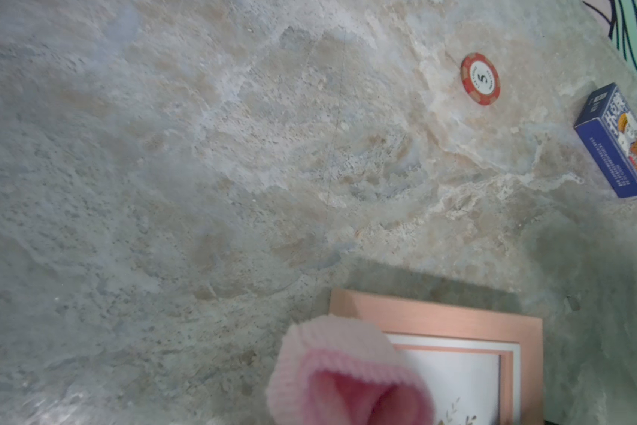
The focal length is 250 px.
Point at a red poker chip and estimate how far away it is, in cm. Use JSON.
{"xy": [481, 79], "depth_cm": 20.0}
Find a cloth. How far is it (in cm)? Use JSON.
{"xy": [349, 389], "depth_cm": 7.6}
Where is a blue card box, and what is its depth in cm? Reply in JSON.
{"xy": [613, 144], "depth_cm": 22.9}
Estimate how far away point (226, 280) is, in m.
0.119
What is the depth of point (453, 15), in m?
0.200
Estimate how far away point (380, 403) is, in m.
0.074
